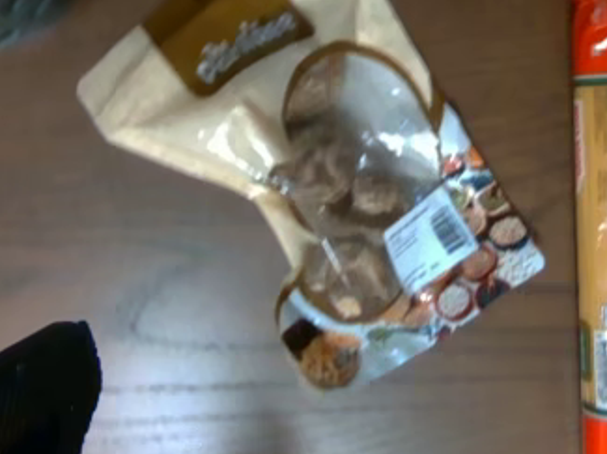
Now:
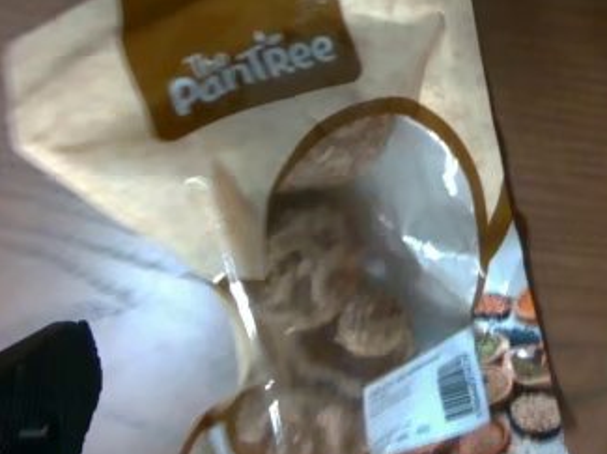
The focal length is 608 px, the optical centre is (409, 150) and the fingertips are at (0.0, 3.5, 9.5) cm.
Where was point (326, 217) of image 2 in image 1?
[322, 128]
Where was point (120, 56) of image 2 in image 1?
[160, 58]
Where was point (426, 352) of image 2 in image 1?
[418, 205]
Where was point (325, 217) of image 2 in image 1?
[321, 128]
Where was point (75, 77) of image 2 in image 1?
[133, 81]
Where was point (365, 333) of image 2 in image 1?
[371, 193]
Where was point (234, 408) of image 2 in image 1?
[301, 273]
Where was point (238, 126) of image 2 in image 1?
[250, 74]
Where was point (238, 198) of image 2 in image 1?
[264, 117]
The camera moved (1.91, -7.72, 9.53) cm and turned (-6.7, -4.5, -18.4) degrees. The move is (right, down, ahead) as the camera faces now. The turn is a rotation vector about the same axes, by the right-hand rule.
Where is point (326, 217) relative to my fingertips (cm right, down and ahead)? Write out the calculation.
In image 1: (322, 128)
Lens distortion: small
Corrected for the turn = (322, 128) rotated by (6.7, 4.5, 18.4) degrees = (392, 39)
Disparity in y = 39 - 217 = -178 px
Pixels from centre = 39 - 150 = -111 px
Depth = (focal length * move down - pixels from centre * move ahead) / disparity = (608 * (-7.72) - (-111) * 9.53) / (-178) = (-4693.76 - (-1057.83)) / (-178) = -3635.93 / (-178) = 20.4 cm
Right of the camera = (x - centre x) * depth / focal length = (326 - 409) * 20.4 / 608 = -2.8 cm
Down from the camera = (y - centre y) * depth / focal length = (217 - 150) * 20.4 / 608 = 2.2 cm
Offset = (right, down, depth) - fingertips = (-2.8, 2.2, 20.4) - (0.0, 3.5, 9.5) = (-2.8, -1.3, 10.9) cm
Between the fingers? no
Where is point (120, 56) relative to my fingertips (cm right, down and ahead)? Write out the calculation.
In image 1: (160, 58)
Lens distortion: small
Corrected for the turn = (160, 58) rotated by (6.7, 4.5, 18.4) degrees = (259, -79)
Disparity in x = 259 - 120 = 139 px
Pixels from centre = 259 - 409 = -150 px
Depth = (focal length * move right - pixels from centre * move ahead) / disparity = (608 * 1.91 - (-150) * 9.53) / 139 = (1161.28 - (-1429.5)) / 139 = 2590.78 / 139 = 18.6 cm
Right of the camera = (x - centre x) * depth / focal length = (120 - 409) * 18.6 / 608 = -8.8 cm
Down from the camera = (y - centre y) * depth / focal length = (56 - 150) * 18.6 / 608 = -2.9 cm
Offset = (right, down, depth) - fingertips = (-8.8, -2.9, 18.6) - (0.0, 3.5, 9.5) = (-8.8, -6.4, 9.1) cm
Between the fingers? no
